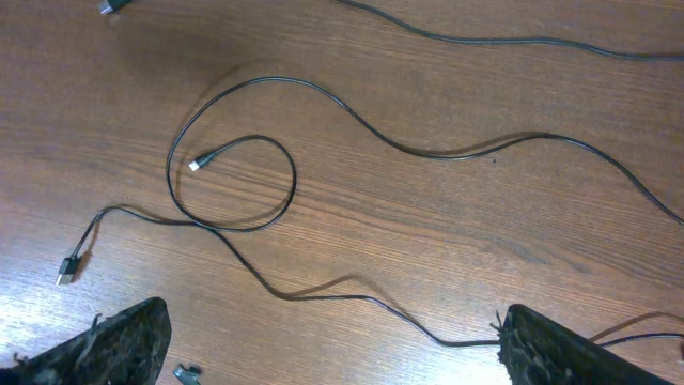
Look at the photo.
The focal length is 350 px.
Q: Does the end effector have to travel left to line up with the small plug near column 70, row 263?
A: Yes.
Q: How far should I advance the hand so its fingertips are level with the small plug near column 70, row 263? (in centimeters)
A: 22.1 cm.
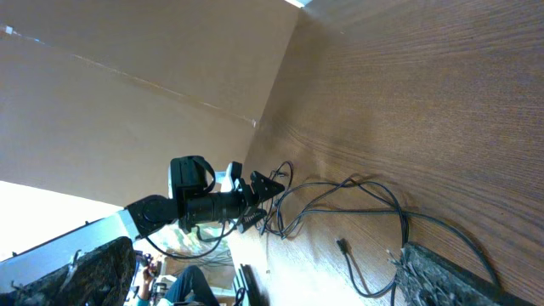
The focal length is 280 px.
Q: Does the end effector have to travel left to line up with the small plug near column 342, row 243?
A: No.
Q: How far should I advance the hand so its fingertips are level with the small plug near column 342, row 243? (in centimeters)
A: 22.8 cm.
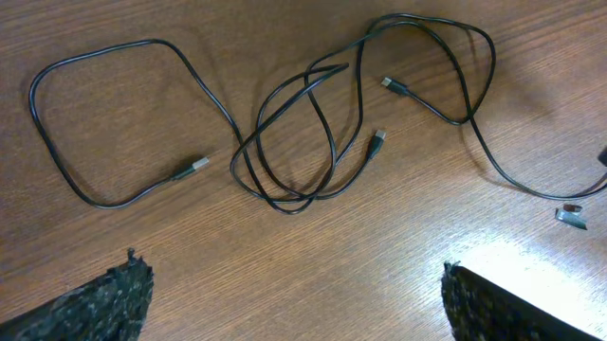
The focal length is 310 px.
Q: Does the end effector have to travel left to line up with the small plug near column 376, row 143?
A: No.
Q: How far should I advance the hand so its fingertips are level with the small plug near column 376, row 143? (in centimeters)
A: 19.0 cm.
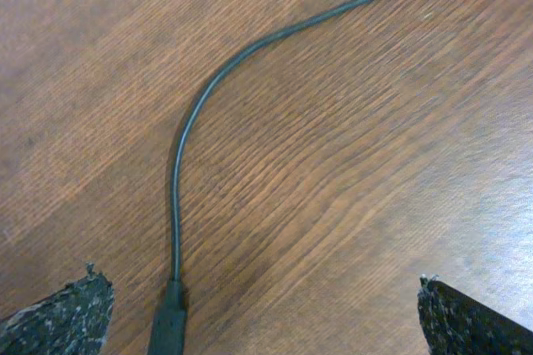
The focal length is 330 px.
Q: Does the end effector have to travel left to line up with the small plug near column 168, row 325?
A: Yes.
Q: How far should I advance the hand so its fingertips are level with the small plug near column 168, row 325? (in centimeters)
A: 3.1 cm.
